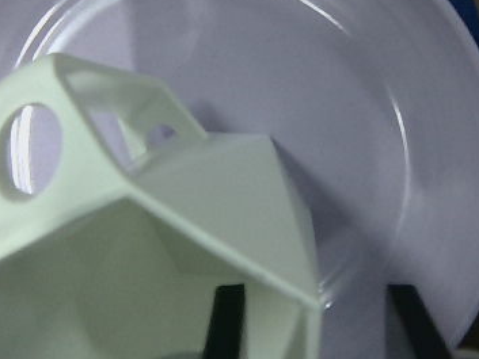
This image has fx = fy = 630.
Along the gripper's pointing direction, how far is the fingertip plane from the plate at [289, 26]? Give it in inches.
Close to 2.5 inches.
